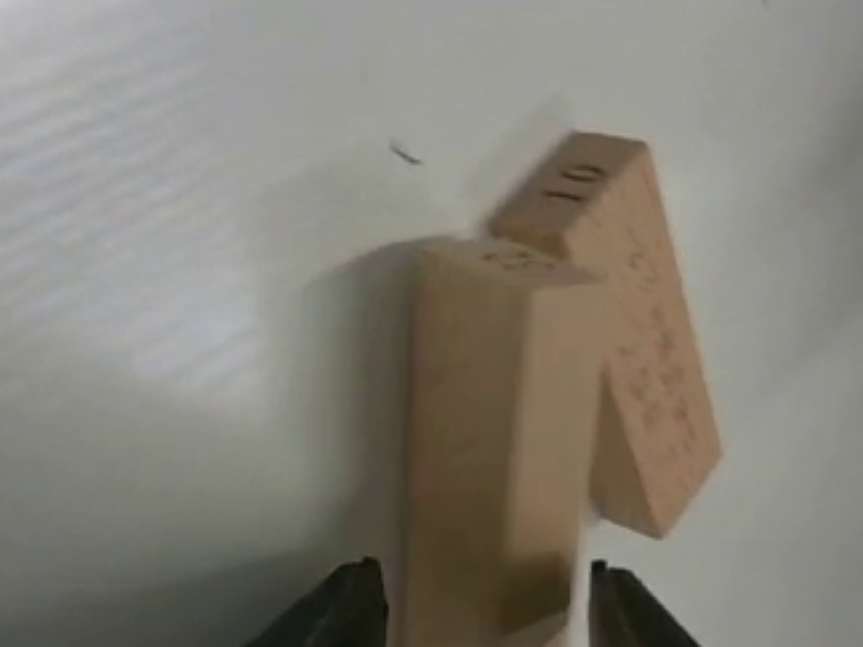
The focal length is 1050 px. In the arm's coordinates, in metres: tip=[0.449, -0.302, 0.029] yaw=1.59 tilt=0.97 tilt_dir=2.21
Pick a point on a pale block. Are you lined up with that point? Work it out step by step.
Pale block: at (464, 403)
Spot straight below the gripper: (478, 585)
Error right in the image: about 0.002 m
Error up in the image: about 0.026 m
Image right, in the arm's axes = (cos(yaw), sin(yaw)) = (cos(1.59), sin(1.59)) = (-0.019, 1.000)
Image up, in the arm's axes = (-sin(yaw), cos(yaw)) = (-1.000, -0.019)
Move = error right * image right + error up * image up = 0.002 * (-0.019, 1.000) + 0.026 * (-1.000, -0.019) = (-0.026, 0.002) m
Goal = tip + move = (0.449, -0.302) + (-0.026, 0.002) = (0.423, -0.300) m
Length of the move = sqrt((-0.026)^2 + 0.002^2) = 0.026 m
Lined up (within 0.02 m)? 0.026 >= 0.02, so no
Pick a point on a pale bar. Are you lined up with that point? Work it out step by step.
Pale bar: at (637, 350)
Spot straight below the gripper: (478, 585)
Error right in the image: about 0.042 m
Error up in the image: about 0.025 m
Image right, in the arm's axes = (cos(yaw), sin(yaw)) = (cos(1.59), sin(1.59)) = (-0.019, 1.000)
Image up, in the arm's axes = (-sin(yaw), cos(yaw)) = (-1.000, -0.019)
Move = error right * image right + error up * image up = 0.042 * (-0.019, 1.000) + 0.025 * (-1.000, -0.019) = (-0.026, 0.042) m
Goal = tip + move = (0.449, -0.302) + (-0.026, 0.042) = (0.423, -0.260) m
Length of the move = sqrt((-0.026)^2 + 0.042^2) = 0.049 m
Lined up (within 0.02 m)? 0.049 >= 0.02, so no
